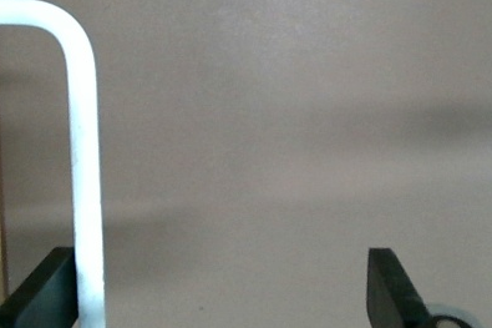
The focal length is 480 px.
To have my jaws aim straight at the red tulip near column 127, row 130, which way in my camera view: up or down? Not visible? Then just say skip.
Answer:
skip
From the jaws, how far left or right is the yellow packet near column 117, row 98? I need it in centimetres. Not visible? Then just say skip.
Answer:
skip
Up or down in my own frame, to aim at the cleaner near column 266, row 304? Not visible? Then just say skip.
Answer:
skip
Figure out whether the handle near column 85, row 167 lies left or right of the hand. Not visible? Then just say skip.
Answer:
left
